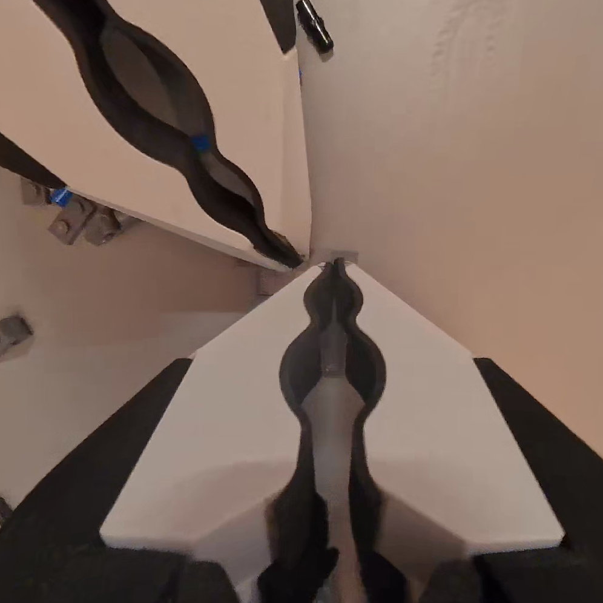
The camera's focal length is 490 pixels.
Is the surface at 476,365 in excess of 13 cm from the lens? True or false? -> false
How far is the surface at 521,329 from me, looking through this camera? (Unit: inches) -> approximately 6 in
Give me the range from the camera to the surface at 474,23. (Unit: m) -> approximately 0.15 m
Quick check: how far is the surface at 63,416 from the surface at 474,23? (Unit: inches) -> approximately 7 in
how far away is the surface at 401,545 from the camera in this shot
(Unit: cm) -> approximately 7 cm
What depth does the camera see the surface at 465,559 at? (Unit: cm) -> approximately 6 cm
